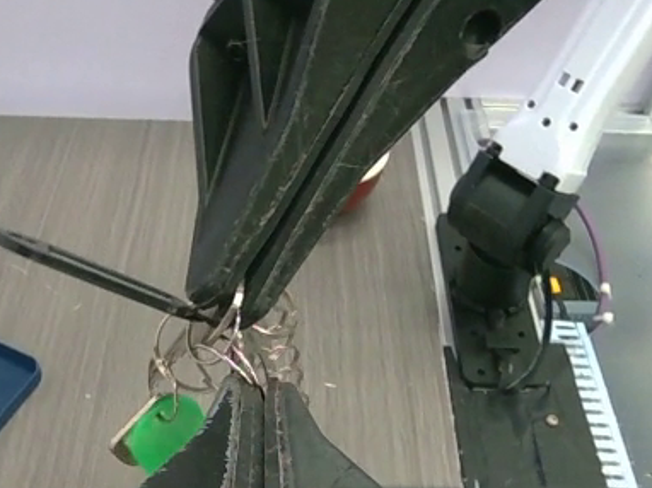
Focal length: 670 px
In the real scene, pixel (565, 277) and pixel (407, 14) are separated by 546 millimetres, point to point.
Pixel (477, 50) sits 148 millimetres from the camera.
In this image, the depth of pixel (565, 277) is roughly 640 millimetres.
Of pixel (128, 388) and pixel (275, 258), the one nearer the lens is pixel (275, 258).
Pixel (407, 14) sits 141 millimetres from the camera.
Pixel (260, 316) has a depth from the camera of 144 millimetres.
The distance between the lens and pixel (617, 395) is 551 millimetres.
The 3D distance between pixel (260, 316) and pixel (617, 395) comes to 489 millimetres.
